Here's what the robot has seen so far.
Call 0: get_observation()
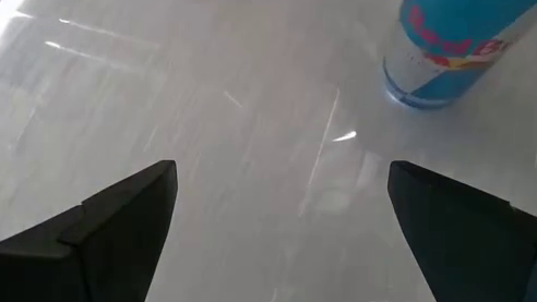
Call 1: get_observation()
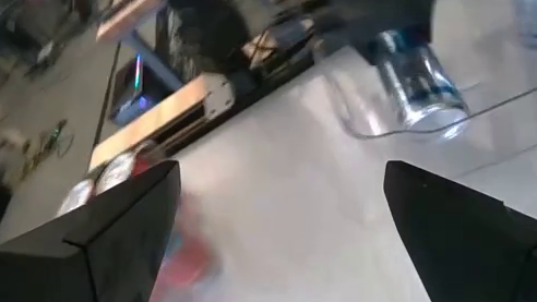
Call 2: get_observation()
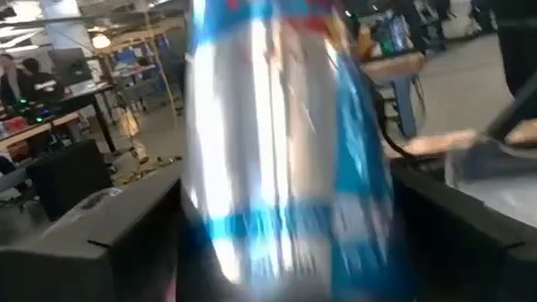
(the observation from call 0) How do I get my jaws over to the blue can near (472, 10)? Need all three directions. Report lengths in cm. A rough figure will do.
7cm right, 5cm up and 4cm forward in the gripper frame.

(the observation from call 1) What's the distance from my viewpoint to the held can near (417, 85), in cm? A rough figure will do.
Around 30cm.

